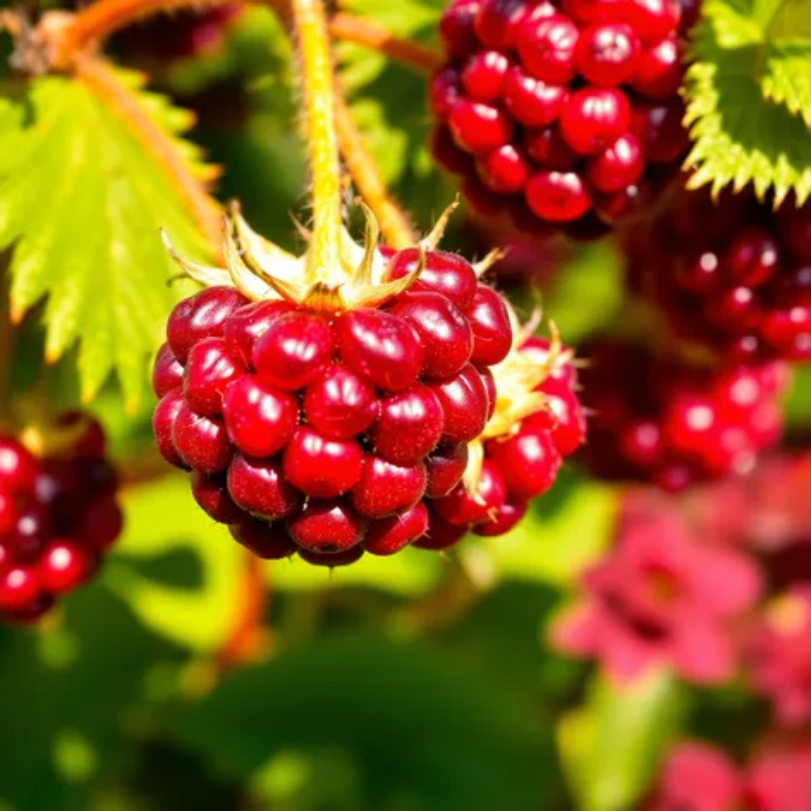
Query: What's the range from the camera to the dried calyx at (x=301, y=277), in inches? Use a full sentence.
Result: Relative to the camera, the dried calyx at (x=301, y=277) sits at a depth of 5.2 in.
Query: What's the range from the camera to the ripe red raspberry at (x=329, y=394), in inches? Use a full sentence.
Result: Relative to the camera, the ripe red raspberry at (x=329, y=394) sits at a depth of 4.8 in.
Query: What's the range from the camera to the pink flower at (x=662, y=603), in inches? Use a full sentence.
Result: Relative to the camera, the pink flower at (x=662, y=603) sits at a depth of 9.3 in.
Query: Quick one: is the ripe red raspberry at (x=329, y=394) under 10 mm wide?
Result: nope
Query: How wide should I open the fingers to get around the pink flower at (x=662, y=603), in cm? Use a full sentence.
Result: The true width of the pink flower at (x=662, y=603) is 2.4 cm.
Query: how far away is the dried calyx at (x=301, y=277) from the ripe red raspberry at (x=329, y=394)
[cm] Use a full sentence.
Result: The 3D distance between the ripe red raspberry at (x=329, y=394) and the dried calyx at (x=301, y=277) comes to 1.3 cm.
